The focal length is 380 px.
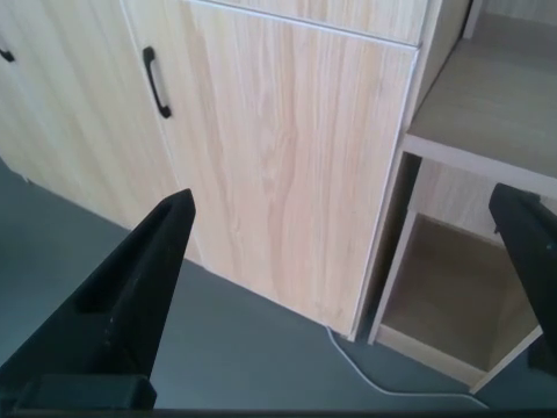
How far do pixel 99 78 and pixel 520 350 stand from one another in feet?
3.23

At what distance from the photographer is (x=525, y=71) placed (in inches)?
23.51

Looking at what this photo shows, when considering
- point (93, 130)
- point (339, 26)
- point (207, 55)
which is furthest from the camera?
point (93, 130)

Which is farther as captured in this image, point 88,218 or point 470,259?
point 88,218

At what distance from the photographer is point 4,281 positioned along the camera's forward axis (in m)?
1.21

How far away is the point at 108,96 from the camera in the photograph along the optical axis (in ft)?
2.58

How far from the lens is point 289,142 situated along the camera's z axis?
619 mm

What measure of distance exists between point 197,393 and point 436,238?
0.78 metres

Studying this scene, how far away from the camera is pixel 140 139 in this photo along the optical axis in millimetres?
837

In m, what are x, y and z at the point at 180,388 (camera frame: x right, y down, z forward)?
(-0.250, 0.463, 0.980)

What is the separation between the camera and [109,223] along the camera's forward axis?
1.33 metres

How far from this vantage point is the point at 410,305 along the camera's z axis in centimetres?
95.5

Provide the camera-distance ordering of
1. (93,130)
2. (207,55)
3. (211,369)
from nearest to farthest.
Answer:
1. (207,55)
2. (93,130)
3. (211,369)

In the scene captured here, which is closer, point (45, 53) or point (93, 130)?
point (45, 53)

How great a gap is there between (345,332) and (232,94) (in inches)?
25.78

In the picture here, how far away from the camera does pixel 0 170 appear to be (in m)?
1.52

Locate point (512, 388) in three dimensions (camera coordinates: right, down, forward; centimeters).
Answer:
(59.7, 45.8, 91.5)

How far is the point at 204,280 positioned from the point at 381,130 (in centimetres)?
81.8

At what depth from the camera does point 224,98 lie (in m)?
0.63

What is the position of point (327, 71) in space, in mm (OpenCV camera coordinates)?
(66, -179, 502)

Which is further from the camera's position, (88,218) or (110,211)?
(88,218)

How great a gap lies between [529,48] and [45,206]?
4.894 feet

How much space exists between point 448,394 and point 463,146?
73.2 cm
